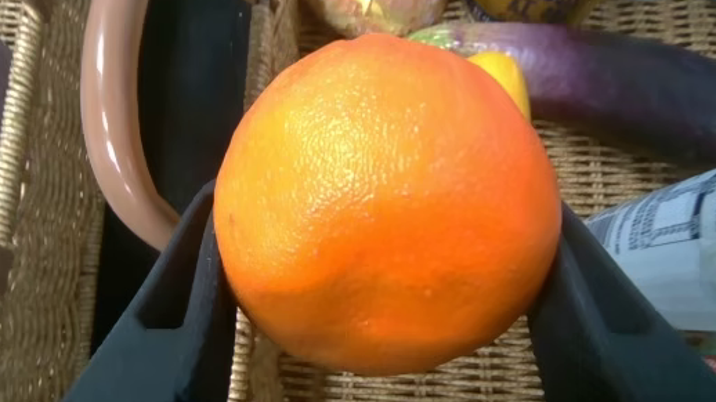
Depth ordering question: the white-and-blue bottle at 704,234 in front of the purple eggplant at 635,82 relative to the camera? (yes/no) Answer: Yes.
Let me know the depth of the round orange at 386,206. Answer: ~76 millimeters.
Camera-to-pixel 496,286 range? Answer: ~82 millimeters.
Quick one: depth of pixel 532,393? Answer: ~199 millimeters.
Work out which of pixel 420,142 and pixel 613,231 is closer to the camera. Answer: Pixel 420,142.
